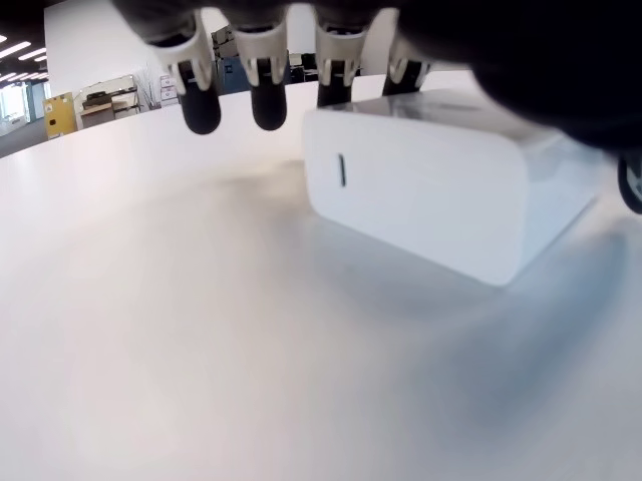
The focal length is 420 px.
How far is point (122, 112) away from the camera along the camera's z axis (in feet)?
16.614

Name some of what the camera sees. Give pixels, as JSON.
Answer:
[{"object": "charger", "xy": [432, 190]}]
